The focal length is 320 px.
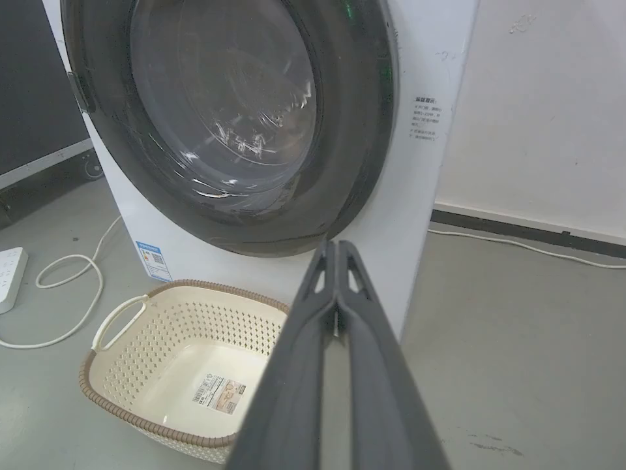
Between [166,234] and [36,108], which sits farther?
[36,108]

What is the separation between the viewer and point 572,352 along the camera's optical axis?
61.5cm

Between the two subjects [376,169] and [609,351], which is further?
[609,351]

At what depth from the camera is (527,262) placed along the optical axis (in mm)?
842

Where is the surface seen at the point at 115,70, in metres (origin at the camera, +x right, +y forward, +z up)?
(-0.288, 0.466, 0.240)

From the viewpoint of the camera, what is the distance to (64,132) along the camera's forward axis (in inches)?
43.62

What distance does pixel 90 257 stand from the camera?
91.0cm

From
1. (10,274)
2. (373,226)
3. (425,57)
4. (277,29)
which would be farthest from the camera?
(10,274)

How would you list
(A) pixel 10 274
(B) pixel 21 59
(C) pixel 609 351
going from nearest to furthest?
(C) pixel 609 351
(A) pixel 10 274
(B) pixel 21 59

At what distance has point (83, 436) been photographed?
53.0 cm

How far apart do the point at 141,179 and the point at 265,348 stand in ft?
1.225

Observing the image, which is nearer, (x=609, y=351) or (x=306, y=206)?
(x=306, y=206)

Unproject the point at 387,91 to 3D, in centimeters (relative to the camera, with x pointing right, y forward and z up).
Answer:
(7.1, 30.2, 13.9)

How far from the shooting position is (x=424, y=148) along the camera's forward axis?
1.191ft

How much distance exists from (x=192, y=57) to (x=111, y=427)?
0.609 meters

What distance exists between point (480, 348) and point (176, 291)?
61.3 centimetres

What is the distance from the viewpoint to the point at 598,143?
28.11 inches

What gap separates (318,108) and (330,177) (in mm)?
81

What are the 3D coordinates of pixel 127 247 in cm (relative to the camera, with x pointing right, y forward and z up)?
(-53.7, 94.0, -3.5)

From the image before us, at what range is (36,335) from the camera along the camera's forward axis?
0.696 metres

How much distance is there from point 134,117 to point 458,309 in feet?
2.450

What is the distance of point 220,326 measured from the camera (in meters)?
0.635

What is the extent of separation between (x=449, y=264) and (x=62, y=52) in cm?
91.2
